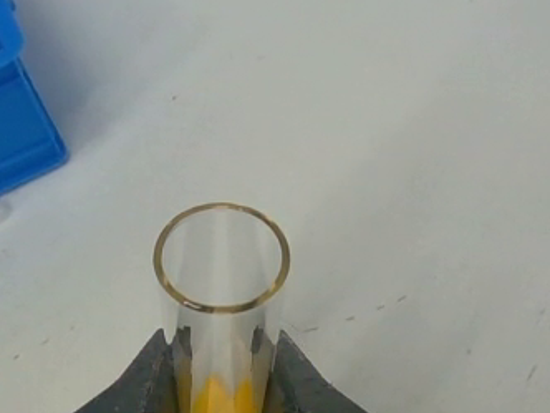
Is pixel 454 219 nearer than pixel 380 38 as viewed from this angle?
Yes

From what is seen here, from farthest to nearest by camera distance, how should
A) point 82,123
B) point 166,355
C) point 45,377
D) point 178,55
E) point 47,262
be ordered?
point 178,55 → point 82,123 → point 47,262 → point 45,377 → point 166,355

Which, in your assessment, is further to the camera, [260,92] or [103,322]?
[260,92]

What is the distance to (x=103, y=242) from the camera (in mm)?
338

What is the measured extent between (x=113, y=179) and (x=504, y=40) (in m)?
0.246

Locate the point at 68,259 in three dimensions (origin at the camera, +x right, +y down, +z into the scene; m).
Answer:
(-0.109, 0.028, 0.333)

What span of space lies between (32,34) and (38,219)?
14.8 cm

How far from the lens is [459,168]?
14.08 inches

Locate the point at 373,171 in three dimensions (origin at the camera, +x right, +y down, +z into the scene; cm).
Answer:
(5.2, -1.8, 35.8)

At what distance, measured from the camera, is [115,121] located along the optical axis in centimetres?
38.2

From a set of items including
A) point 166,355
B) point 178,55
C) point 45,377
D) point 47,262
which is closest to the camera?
point 166,355

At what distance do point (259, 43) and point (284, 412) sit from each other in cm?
34.5

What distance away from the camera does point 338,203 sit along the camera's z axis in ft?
1.139

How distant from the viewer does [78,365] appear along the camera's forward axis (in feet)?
0.986

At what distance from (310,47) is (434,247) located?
15.3cm

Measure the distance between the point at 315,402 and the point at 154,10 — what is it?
38.1 cm

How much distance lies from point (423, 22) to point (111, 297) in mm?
254

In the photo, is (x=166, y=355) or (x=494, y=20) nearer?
(x=166, y=355)

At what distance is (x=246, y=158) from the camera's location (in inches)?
14.37

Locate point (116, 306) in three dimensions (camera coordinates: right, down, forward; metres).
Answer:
(-0.080, 0.050, 0.318)

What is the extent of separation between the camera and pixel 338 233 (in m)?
0.337

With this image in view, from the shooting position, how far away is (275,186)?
35.4 centimetres

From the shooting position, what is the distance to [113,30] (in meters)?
0.425
